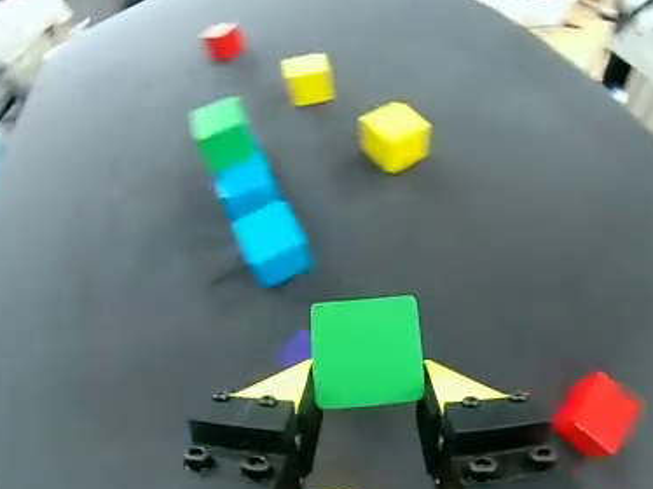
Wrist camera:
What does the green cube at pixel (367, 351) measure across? Around 3.1 centimeters, I'd say.
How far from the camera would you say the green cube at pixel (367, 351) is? It's about 10.0 centimeters away.
